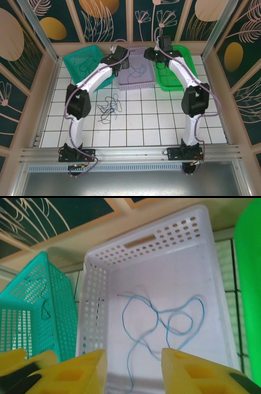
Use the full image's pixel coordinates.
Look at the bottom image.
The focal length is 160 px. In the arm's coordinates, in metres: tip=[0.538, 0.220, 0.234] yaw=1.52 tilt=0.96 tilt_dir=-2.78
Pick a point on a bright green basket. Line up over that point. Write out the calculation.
Bright green basket: at (248, 279)
Going straight down, the gripper lands at: (199, 359)
Offset right in the image ≈ 0.082 m
Offset up in the image ≈ 0.079 m
Image right, in the arm's axes = (cos(yaw), sin(yaw)) = (cos(1.52), sin(1.52)) = (0.051, 0.999)
Image up, in the arm's axes = (-sin(yaw), cos(yaw)) = (-0.999, 0.051)
Move = offset right × image right + offset up × image up = 0.082 × (0.051, 0.999) + 0.079 × (-0.999, 0.051) = (-0.075, 0.086) m
New position = tip + move = (0.538, 0.220) + (-0.075, 0.086) = (0.463, 0.306) m
Length of the move = √((-0.075)² + 0.086²) = 0.114 m
Lined up already (within 0.02 m)? 0.114 ≥ 0.02, so no
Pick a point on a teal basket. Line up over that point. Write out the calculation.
Teal basket: at (61, 300)
Going straight down, the gripper lands at: (199, 359)
Offset right in the image ≈ -0.278 m
Offset up in the image ≈ 0.140 m
Image right, in the arm's axes = (cos(yaw), sin(yaw)) = (cos(1.52), sin(1.52)) = (0.051, 0.999)
Image up, in the arm's axes = (-sin(yaw), cos(yaw)) = (-0.999, 0.051)
Move = offset right × image right + offset up × image up = -0.278 × (0.051, 0.999) + 0.140 × (-0.999, 0.051) = (-0.154, -0.271) m
New position = tip + move = (0.538, 0.220) + (-0.154, -0.271) = (0.384, -0.051) m
Length of the move = √((-0.154)² + (-0.271)²) = 0.312 m
Lined up already (within 0.02 m)? 0.312 ≥ 0.02, so no
